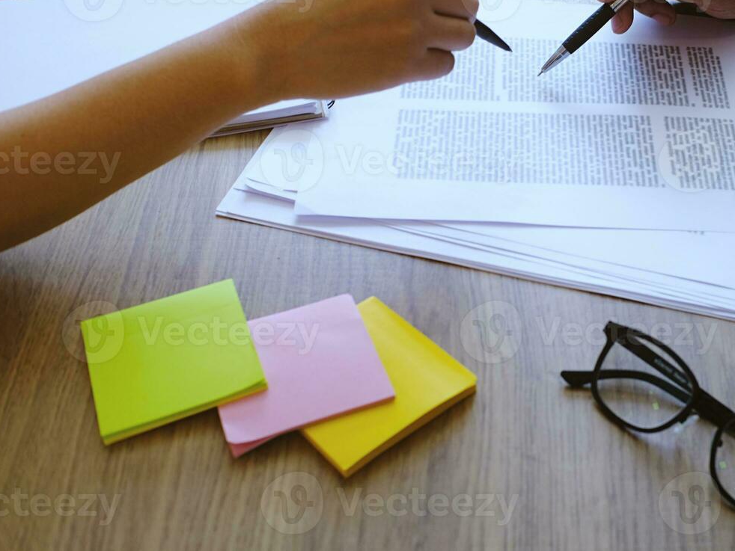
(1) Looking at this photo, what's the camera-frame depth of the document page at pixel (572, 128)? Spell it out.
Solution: sixty-four centimetres
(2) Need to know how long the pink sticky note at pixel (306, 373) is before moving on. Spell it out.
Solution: eight centimetres
